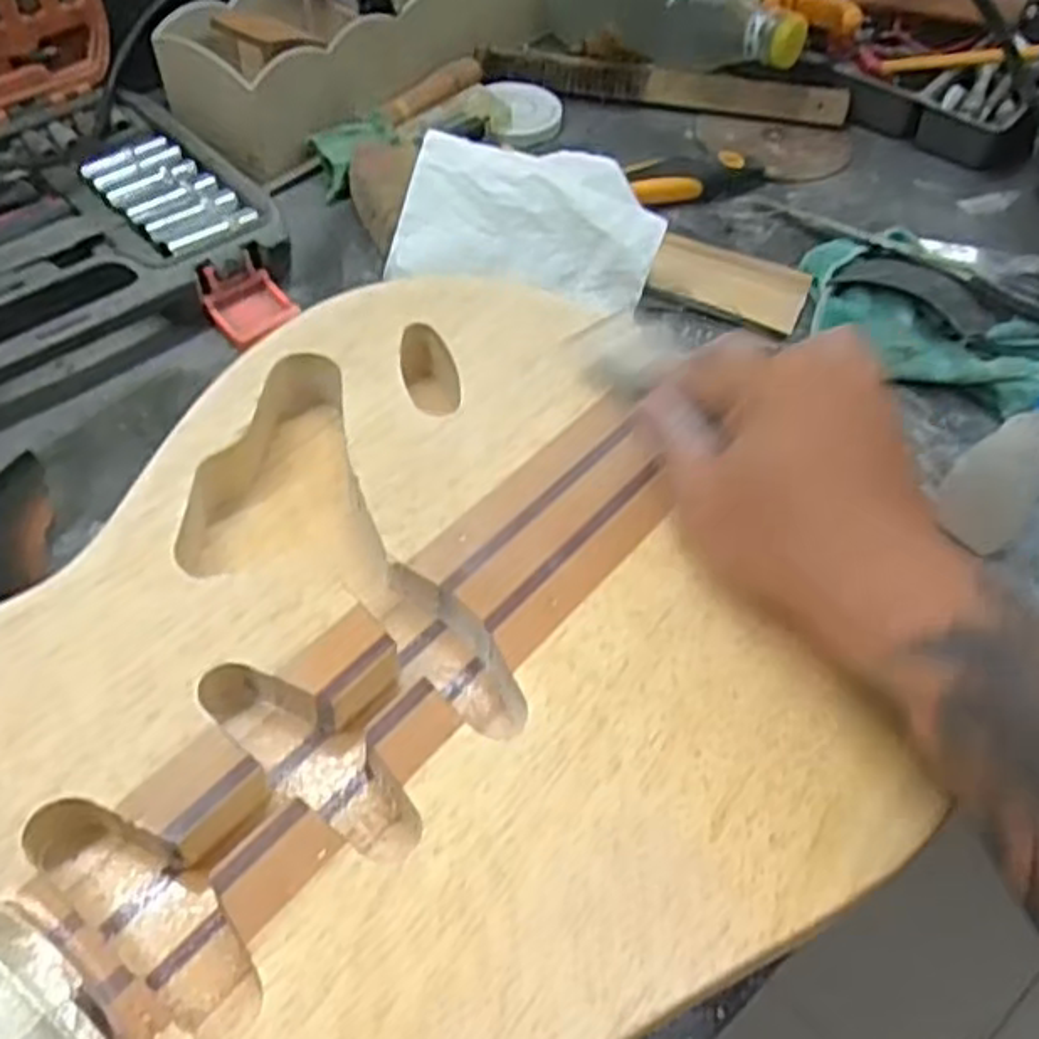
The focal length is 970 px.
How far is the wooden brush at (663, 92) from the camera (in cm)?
62.5
